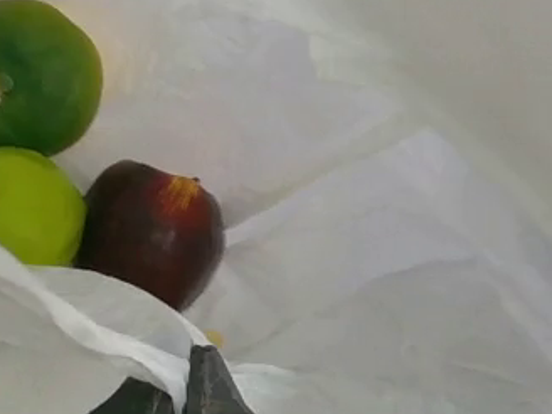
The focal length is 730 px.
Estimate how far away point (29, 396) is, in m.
0.359
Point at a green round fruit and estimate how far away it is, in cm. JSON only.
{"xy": [22, 74], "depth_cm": 28.1}
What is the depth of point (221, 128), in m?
0.346
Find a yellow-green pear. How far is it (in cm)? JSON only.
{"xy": [4, 201], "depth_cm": 26.0}
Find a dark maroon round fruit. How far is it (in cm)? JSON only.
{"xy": [155, 231], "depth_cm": 27.8}
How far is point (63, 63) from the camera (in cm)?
28.8
